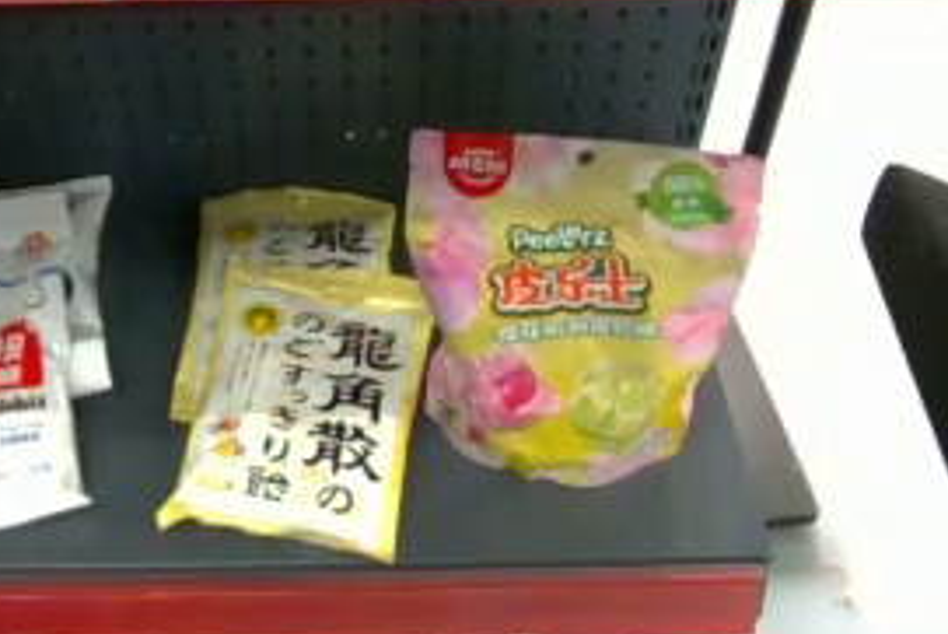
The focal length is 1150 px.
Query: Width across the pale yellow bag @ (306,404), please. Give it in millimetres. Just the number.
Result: 124
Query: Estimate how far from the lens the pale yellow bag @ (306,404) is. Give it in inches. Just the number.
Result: 27.5
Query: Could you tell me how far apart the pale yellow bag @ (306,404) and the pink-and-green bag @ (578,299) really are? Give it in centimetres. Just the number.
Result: 17.9
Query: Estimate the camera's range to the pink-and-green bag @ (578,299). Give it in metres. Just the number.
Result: 0.627
